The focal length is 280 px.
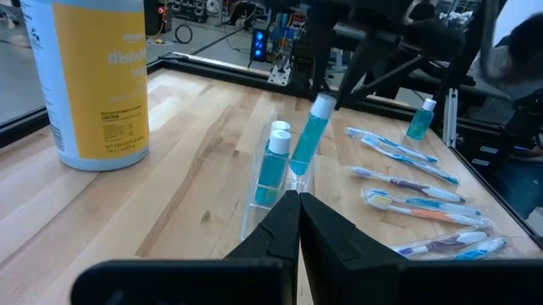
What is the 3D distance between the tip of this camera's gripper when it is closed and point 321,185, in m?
0.310

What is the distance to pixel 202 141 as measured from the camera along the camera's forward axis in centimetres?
45.4

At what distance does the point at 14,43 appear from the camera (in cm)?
313.6

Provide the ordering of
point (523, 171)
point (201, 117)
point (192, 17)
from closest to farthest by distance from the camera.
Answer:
point (201, 117) < point (523, 171) < point (192, 17)

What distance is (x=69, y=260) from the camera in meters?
0.245

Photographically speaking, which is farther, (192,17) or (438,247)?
(192,17)

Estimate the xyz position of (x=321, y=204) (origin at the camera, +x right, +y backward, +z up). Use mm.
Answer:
(16, -93, -17)

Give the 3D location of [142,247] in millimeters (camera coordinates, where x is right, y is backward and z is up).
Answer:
(-129, -269, -91)

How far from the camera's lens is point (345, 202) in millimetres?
388

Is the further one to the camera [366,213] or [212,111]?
[212,111]

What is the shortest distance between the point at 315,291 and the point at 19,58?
3.982 meters

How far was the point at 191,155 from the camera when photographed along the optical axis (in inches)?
16.32

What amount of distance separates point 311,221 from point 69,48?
30.9cm

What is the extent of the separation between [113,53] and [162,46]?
3746 millimetres

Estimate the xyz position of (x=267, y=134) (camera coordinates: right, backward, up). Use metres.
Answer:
(-0.012, -0.518, 0.040)

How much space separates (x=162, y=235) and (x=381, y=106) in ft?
2.166

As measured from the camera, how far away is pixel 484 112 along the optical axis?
98.3cm

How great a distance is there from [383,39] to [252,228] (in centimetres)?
23.6

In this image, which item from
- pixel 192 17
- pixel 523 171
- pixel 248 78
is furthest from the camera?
pixel 192 17

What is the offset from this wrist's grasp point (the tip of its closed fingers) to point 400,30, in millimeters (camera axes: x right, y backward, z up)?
(104, -138, 133)

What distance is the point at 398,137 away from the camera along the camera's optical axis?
24.70 inches

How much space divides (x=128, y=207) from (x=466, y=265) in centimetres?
33.4

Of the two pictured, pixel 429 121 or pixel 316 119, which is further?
pixel 429 121

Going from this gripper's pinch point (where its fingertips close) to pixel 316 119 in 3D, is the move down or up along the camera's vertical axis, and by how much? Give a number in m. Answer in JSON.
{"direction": "up", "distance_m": 0.058}

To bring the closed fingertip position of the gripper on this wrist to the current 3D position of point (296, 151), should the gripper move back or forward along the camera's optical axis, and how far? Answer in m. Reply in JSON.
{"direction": "forward", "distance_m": 0.215}

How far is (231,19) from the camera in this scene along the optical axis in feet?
15.342

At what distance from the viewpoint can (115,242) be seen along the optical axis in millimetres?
268
